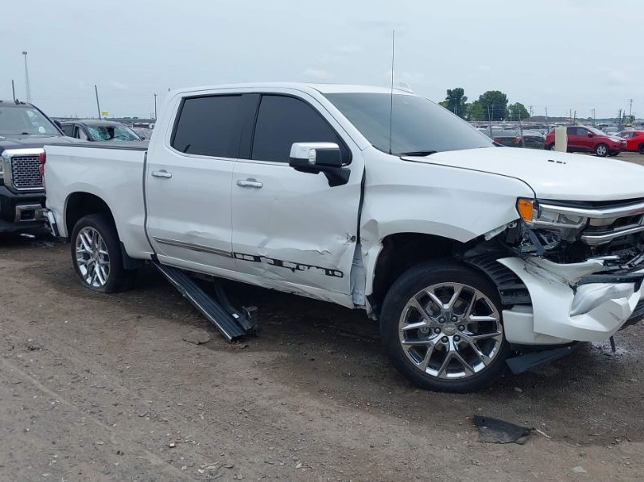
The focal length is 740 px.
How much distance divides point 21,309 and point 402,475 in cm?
446

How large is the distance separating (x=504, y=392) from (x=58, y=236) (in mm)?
5056

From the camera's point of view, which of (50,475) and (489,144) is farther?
(489,144)

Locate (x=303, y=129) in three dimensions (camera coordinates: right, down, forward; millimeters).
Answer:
(-137, -815, 5439)

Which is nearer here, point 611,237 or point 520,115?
point 611,237

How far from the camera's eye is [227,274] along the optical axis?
19.7 feet

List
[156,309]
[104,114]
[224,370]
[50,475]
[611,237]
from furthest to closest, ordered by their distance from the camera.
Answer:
[104,114]
[156,309]
[224,370]
[611,237]
[50,475]

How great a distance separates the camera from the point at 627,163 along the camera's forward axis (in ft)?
18.0

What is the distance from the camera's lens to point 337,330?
245 inches

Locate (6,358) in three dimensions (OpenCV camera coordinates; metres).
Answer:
(-2.36, 0.88, 5.45)

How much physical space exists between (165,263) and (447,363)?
9.70ft

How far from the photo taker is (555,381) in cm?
509

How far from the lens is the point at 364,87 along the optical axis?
19.6ft

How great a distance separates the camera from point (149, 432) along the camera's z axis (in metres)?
4.24

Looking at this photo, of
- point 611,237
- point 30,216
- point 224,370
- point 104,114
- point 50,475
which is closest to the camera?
point 50,475

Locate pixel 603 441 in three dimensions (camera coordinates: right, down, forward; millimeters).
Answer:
(1590, 1138, 4207)

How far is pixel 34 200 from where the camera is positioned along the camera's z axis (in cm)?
963

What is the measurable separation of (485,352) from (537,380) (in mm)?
670

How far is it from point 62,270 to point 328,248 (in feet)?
14.9

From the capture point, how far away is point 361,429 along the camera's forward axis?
4.32 meters

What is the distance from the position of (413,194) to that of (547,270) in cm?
95

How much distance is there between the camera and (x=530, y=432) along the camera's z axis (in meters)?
4.30
